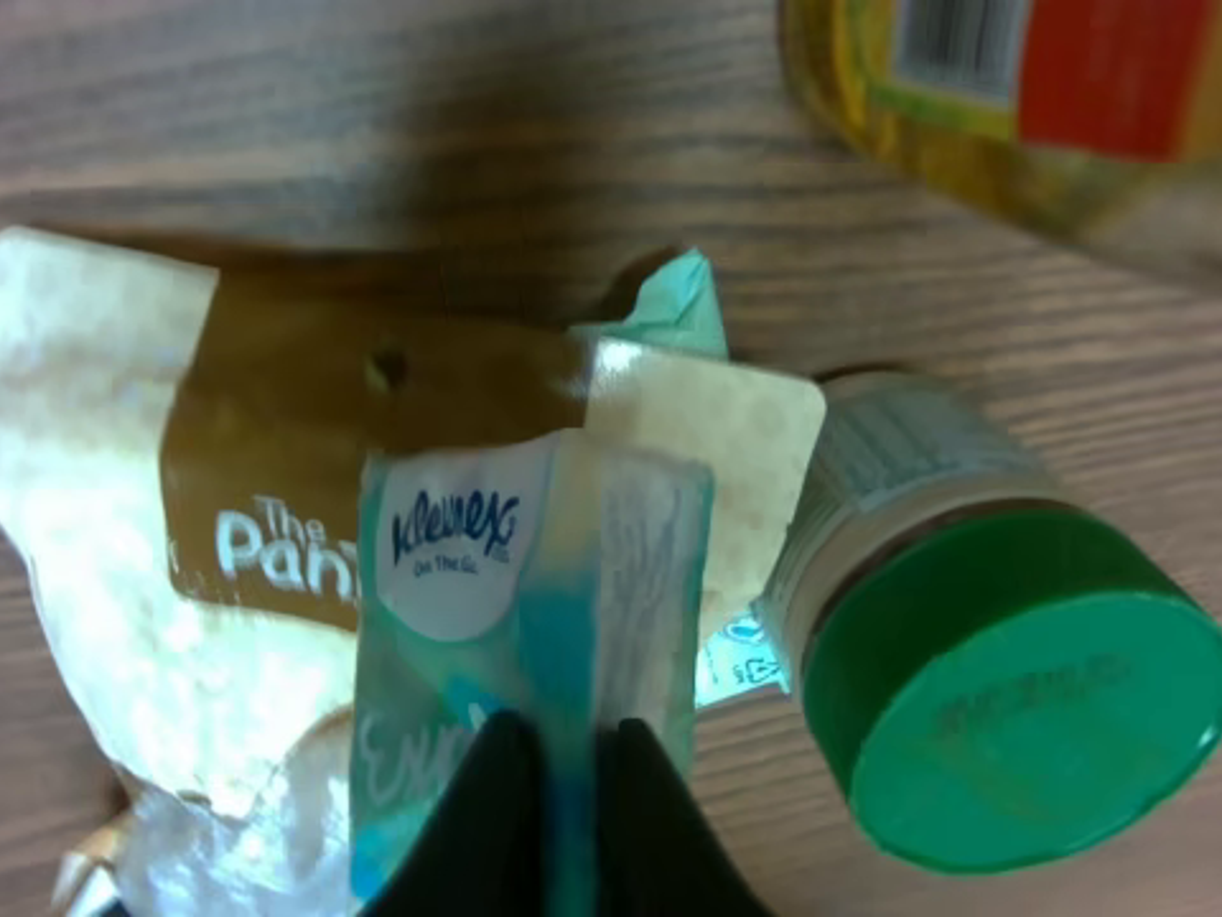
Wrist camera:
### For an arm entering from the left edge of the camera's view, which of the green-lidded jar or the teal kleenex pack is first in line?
the teal kleenex pack

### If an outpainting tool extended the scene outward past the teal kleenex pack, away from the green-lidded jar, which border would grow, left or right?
left

